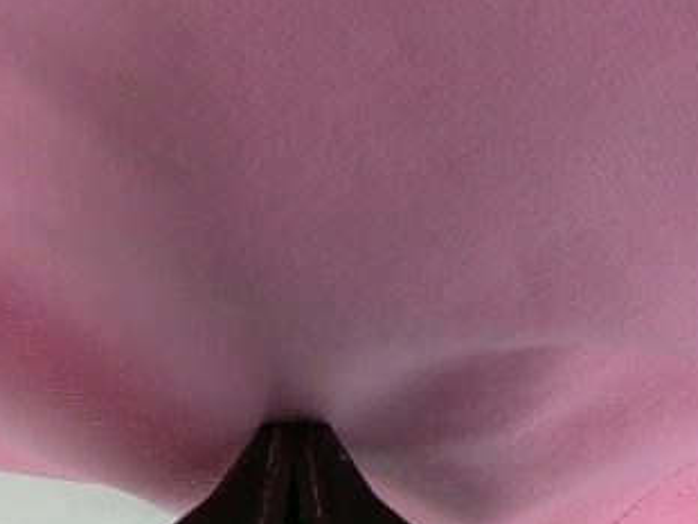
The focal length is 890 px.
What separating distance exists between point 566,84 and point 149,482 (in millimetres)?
92

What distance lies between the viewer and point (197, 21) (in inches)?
3.10

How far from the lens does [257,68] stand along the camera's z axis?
83 mm

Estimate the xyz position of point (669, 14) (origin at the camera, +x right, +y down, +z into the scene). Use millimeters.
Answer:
(30, -23, 85)

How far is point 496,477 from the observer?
151 mm

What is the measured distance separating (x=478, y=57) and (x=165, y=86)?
30 mm

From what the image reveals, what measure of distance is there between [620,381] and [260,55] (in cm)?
7.8

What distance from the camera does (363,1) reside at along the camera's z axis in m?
0.080

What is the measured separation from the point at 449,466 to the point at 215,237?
0.230ft

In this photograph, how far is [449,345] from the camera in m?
0.120

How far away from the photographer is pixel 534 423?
0.456 feet

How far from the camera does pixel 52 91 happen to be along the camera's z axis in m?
0.082

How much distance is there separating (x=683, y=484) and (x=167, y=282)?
10.1cm

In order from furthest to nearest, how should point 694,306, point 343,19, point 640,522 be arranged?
point 640,522 > point 694,306 > point 343,19

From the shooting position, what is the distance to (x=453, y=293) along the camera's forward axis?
0.361 ft

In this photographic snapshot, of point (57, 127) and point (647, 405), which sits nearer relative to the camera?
point (57, 127)

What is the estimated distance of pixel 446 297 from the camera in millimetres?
111

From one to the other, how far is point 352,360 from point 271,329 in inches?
0.54

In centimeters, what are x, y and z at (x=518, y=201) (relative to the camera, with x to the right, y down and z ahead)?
(1.9, -0.7, 10.0)

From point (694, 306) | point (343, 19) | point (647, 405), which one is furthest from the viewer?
point (647, 405)

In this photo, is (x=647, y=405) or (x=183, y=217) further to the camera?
(x=647, y=405)

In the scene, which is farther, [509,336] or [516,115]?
[509,336]

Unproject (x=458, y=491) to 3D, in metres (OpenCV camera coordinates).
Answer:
(0.019, 0.040, 0.155)
